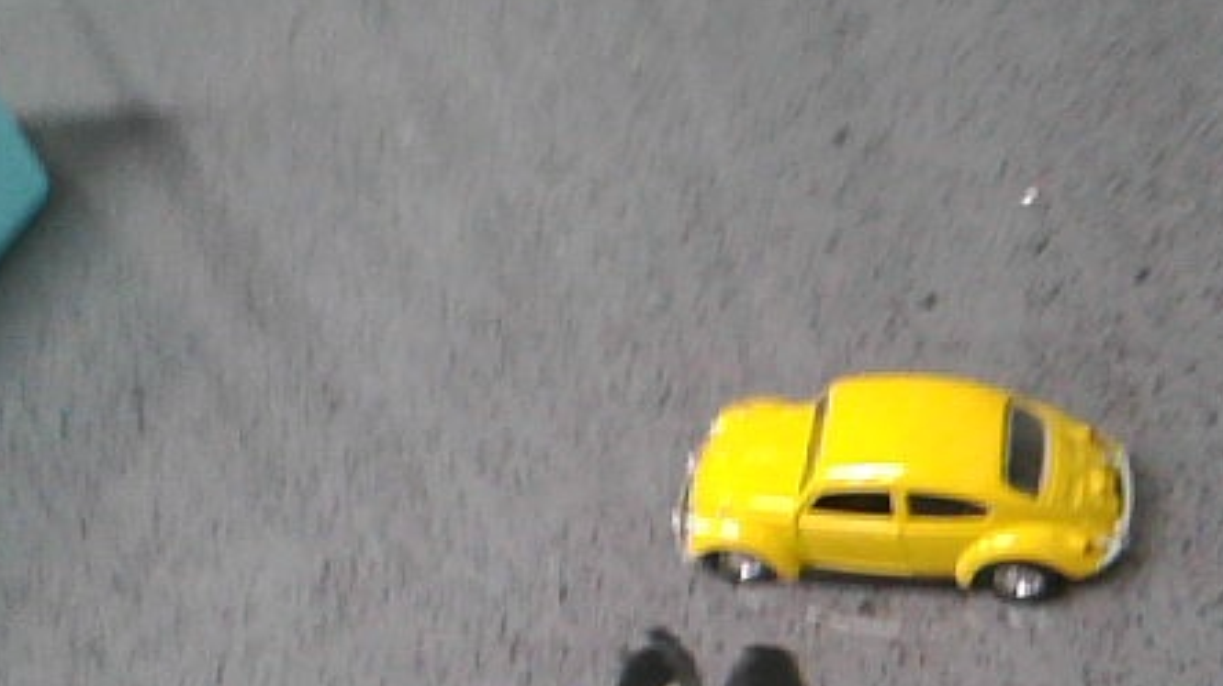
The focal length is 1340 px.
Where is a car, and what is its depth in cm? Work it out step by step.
Position in the image: (899, 475)
Edges: (690, 468), (1132, 498)
Size in pixels = sqrt((1132 - 690)^2 + (498 - 468)^2) = 443 px
Real size: about 11.0 cm
Depth = focal length * real size / size in pixels = 1340 * 11.0 / 443 = 33.3 cm
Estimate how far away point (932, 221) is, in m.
0.42
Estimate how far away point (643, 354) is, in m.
0.42
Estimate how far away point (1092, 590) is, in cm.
32.4
